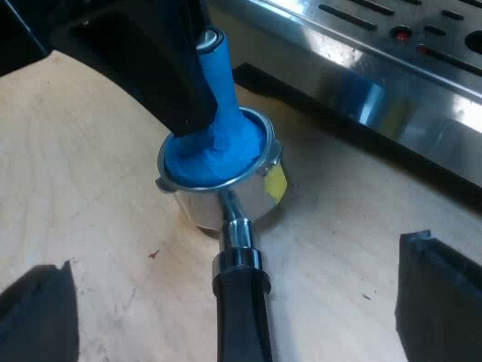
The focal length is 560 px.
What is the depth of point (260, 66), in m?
0.324
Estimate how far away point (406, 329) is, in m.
0.109
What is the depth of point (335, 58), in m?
0.285
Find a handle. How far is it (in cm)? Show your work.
Location: (245, 354)
Opposite edges: (218, 323), (267, 320)
Size in the image = sqrt((267 - 218)**2 + (323 - 320)**2) = 49 px
Physical size ~ 2.0 cm
Distance = focal length * physical size / size in the image = 560 * 2.0 / 49 = 22.9 cm
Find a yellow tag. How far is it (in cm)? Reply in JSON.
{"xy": [275, 181], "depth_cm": 26.2}
